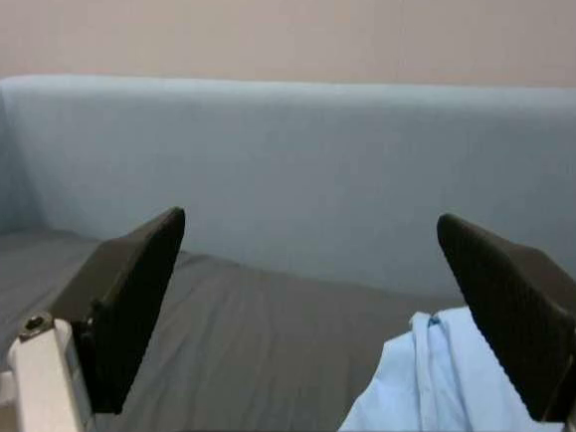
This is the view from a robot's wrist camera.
1. Could you tell me how far apart point x=67, y=127 and point x=550, y=163 really are?
117.4 cm.
2. In this picture, how far from the camera is point x=196, y=170?
81.7 cm.
3. Out of point x=270, y=71 and point x=130, y=415, which is closer in?
Point x=130, y=415.
4. What distance separates point x=137, y=424 from point x=130, y=415?
1.7 cm.
